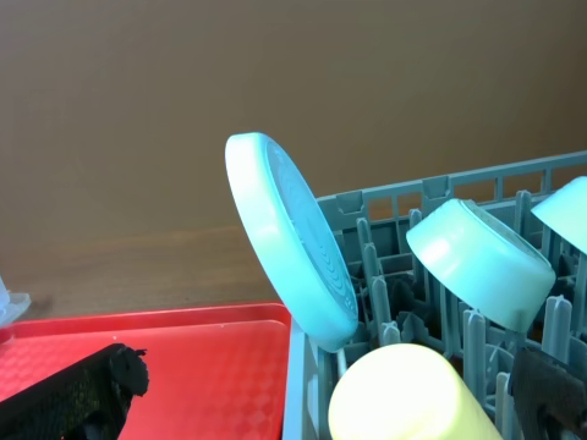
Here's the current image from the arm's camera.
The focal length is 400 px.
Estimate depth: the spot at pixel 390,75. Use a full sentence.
The range from the camera to the spot at pixel 390,75 is 21.1 in.
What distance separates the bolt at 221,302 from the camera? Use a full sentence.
No bolt in view, so I can't say.
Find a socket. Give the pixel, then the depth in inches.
I'd need a view that shows the socket, and this one doesn't.
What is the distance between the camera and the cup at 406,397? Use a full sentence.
In camera coordinates, the cup at 406,397 has a depth of 5.9 in.
